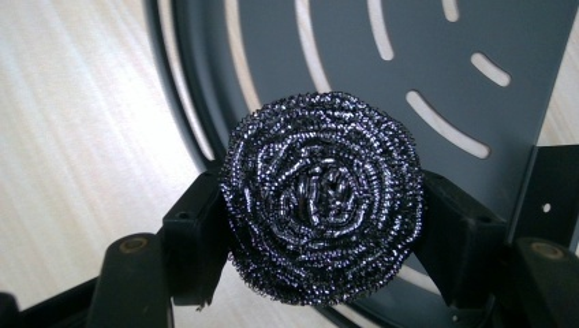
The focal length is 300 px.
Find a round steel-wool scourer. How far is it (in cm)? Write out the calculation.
Pixel: (322, 172)
Edge pixels: (308, 95), (340, 302)
Size in the image = sqrt((340 - 308)^2 + (302 - 95)^2) = 209 px
Actual size ≈ 5.5 cm
Distance = focal length * actual size / size in the image = 300 * 5.5 / 209 = 7.9 cm
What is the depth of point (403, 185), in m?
0.078
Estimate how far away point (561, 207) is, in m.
0.140
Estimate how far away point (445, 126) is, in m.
0.165
